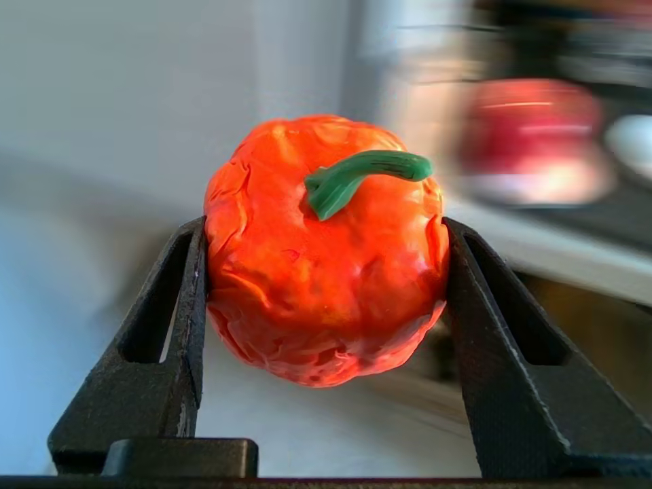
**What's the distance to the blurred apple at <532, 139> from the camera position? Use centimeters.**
approximately 40.6 cm

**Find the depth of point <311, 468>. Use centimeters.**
approximately 99.4 cm

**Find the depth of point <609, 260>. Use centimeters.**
approximately 39.1 cm

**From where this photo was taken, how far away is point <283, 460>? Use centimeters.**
approximately 100.5 cm

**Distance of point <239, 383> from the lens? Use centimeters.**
approximately 109.8 cm

